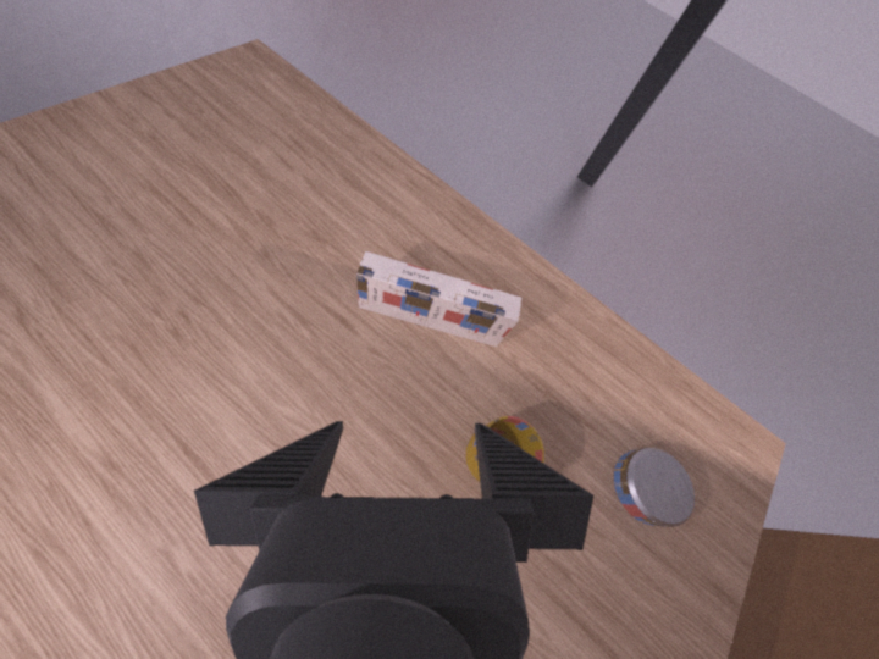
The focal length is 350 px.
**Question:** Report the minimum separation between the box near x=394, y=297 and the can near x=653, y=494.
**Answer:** 208mm.

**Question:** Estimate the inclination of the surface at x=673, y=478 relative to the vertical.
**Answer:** 90°.

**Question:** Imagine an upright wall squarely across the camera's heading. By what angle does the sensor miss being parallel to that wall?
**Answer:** 63°.

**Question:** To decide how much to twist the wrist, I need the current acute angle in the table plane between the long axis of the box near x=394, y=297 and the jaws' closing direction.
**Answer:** 12°.

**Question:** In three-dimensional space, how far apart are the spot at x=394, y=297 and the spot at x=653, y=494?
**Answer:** 378mm.

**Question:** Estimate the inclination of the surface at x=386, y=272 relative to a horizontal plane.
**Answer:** 0°.

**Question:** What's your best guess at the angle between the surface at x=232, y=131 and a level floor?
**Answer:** 0°.

